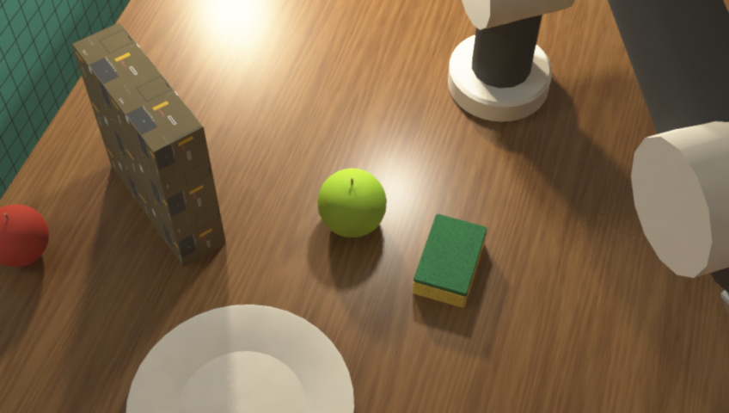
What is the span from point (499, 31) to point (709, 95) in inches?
20.02

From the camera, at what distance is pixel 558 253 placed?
1.129m

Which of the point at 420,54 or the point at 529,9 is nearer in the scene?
the point at 529,9

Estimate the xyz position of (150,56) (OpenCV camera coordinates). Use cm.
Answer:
(-27.5, -19.3, 129.8)

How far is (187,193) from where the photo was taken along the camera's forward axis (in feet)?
3.361

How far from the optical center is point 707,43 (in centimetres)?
67.8

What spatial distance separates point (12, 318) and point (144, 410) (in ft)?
0.633

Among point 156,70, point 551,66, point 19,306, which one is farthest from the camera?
point 551,66

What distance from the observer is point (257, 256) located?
1.124 metres

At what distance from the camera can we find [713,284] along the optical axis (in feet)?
3.632

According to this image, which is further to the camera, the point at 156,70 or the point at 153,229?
the point at 153,229

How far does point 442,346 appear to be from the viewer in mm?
1061

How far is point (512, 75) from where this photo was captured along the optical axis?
3.958 ft

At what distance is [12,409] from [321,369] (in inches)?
12.34

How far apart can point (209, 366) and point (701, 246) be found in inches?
22.41

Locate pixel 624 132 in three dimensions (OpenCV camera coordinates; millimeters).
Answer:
(317, -90, 1230)

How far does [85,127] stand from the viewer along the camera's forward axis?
1.229 m
